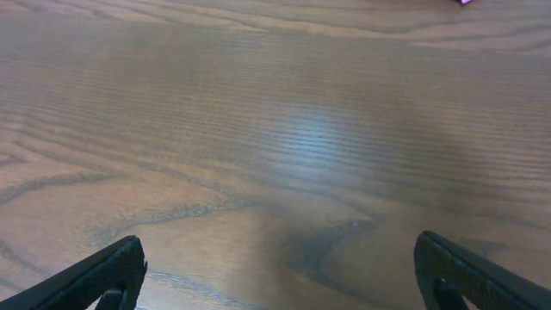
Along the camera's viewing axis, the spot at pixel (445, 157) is 204 millimetres out.
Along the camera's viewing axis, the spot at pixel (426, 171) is 200 millimetres out.
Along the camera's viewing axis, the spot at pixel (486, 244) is 174 millimetres out.
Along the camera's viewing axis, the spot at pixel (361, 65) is 254 millimetres out.
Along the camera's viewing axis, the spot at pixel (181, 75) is 260 millimetres out.
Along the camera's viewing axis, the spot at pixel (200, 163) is 213 millimetres out.
